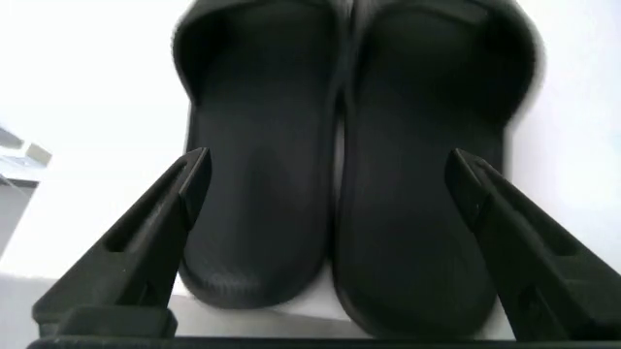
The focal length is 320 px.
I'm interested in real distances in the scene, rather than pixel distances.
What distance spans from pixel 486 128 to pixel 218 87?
14.0cm

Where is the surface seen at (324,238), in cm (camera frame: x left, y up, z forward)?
(-0.7, -3.0, 14.4)

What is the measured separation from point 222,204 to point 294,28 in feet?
0.316

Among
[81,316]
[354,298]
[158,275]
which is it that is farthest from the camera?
[354,298]

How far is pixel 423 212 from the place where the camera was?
0.140 m

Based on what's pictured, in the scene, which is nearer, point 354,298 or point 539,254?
point 539,254

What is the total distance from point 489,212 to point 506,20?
0.094 meters

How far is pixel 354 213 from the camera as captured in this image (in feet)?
0.465

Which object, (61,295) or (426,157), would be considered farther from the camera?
(426,157)

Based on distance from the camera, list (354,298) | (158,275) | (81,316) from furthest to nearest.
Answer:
(354,298) > (158,275) > (81,316)

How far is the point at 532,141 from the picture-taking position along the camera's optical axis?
0.573 ft

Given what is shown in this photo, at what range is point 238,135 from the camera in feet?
0.532

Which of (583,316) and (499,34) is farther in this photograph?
(499,34)

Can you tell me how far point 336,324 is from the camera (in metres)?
0.147

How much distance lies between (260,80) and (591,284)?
0.504 ft

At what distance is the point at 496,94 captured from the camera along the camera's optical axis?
0.154 m

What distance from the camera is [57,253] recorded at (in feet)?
0.527

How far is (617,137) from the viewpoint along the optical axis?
17.5cm

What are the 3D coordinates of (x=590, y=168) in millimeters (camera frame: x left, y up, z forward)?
(-150, 3, 166)

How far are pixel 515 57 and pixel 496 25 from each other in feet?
0.057

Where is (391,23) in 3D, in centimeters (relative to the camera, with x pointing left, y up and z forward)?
(-4.1, 7.4, 15.4)

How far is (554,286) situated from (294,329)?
0.361 ft

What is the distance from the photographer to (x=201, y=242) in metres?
0.144
